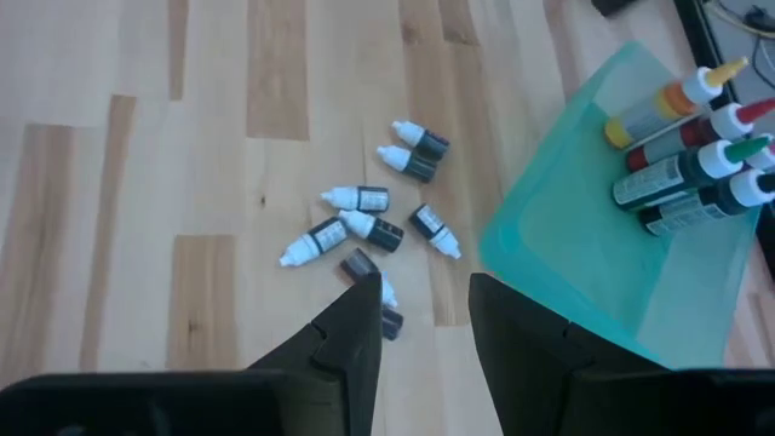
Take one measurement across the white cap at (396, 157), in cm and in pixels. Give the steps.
Actual size ≈ 2.5 cm
Opposite edges: (377, 148), (407, 162)
Size in the image = √((407 - 377)² + (162 - 148)²) = 33 px
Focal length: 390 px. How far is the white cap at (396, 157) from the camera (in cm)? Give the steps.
Distance = focal length · actual size / size in the image = 390 · 2.5 / 33 = 29.5 cm
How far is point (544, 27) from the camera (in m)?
0.426
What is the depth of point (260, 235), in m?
0.271
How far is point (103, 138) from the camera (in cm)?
25.8
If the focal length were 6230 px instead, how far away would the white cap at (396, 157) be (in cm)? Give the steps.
Distance = focal length · actual size / size in the image = 6230 · 2.5 / 33 = 472.0 cm
